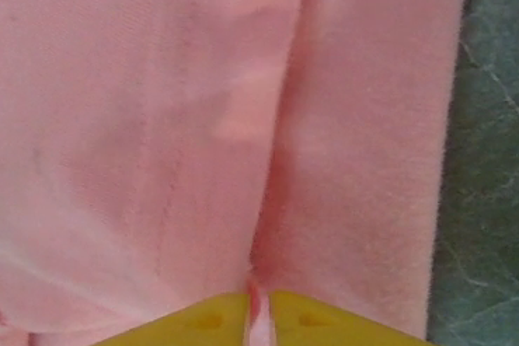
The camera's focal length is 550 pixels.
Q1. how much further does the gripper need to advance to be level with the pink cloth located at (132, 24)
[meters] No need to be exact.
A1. 0.04 m

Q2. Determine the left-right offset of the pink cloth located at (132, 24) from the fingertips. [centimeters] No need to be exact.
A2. Left by 3 cm

